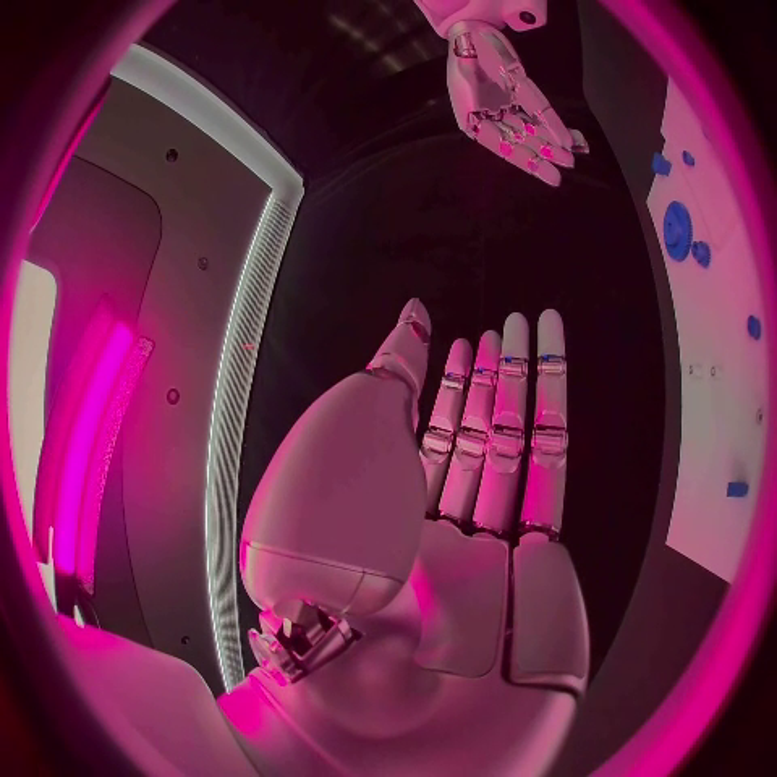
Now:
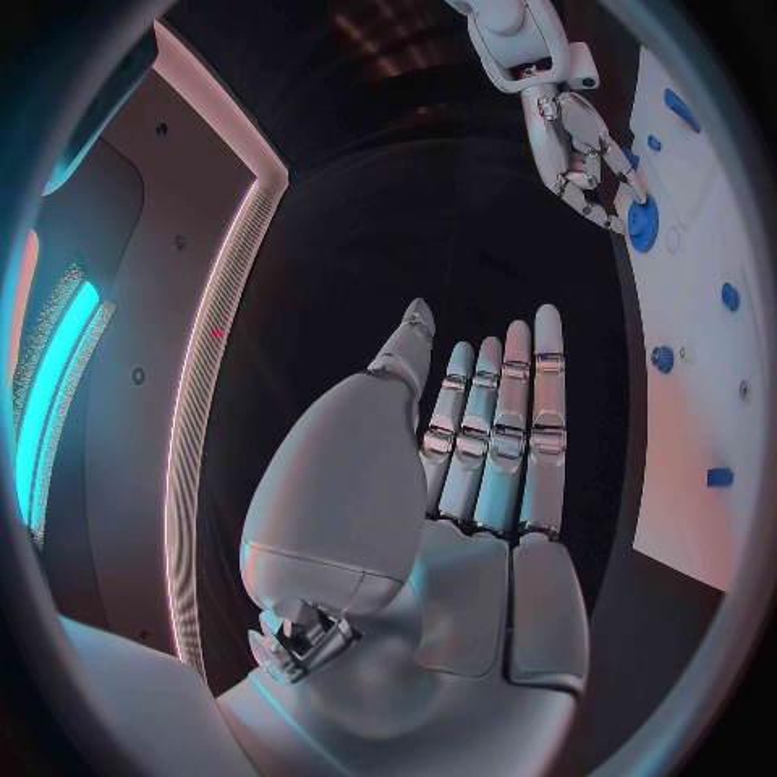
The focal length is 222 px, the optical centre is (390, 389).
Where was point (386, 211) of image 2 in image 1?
[410, 214]
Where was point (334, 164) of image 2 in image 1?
[350, 168]
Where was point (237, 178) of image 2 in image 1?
[253, 193]
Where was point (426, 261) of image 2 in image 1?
[458, 265]
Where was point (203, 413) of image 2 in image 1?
[238, 425]
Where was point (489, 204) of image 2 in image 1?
[516, 201]
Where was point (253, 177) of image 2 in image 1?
[268, 189]
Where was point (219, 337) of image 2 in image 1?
[250, 351]
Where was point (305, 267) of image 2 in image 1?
[332, 277]
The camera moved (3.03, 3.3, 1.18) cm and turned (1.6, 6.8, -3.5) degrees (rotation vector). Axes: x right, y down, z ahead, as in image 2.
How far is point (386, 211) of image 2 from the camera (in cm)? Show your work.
Match in image 1: (410, 214)
Lens distortion: too large to triangulate
Depth by eye ~ 61.6 cm
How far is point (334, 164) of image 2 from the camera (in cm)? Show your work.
Match in image 1: (350, 168)
Lens distortion: too large to triangulate
Depth by eye ~ 88.9 cm
